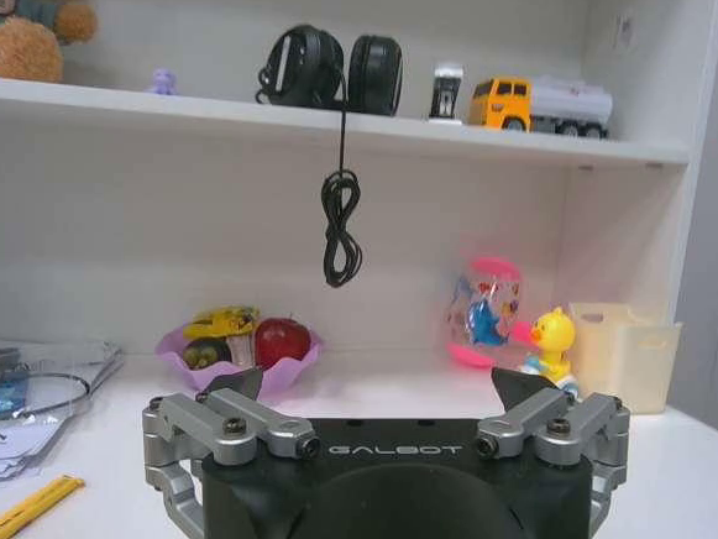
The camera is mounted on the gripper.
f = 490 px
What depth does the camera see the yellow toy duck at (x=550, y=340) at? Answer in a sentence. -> The camera is 25.4 in from the yellow toy duck at (x=550, y=340).
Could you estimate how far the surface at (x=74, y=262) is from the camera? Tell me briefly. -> About 27.2 in.
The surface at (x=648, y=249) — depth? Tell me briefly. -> Estimated at 27.0 in.
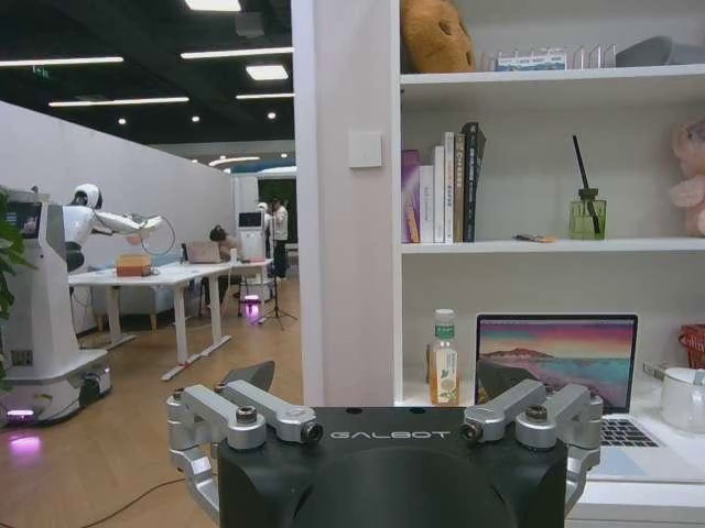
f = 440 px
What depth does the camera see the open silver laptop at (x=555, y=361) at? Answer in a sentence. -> The camera is 33.0 in from the open silver laptop at (x=555, y=361).
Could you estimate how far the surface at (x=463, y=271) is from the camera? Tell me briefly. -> About 45.1 in.
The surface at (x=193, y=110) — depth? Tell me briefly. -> Estimated at 251.3 in.
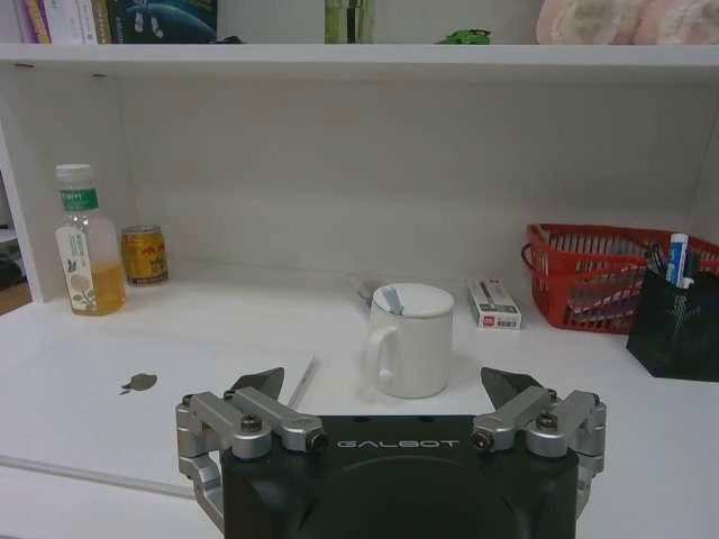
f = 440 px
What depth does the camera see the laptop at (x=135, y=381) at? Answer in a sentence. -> The camera is 17.7 in from the laptop at (x=135, y=381).
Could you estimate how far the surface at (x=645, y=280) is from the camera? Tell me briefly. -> About 21.0 in.
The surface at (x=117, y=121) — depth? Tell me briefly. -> Estimated at 30.3 in.
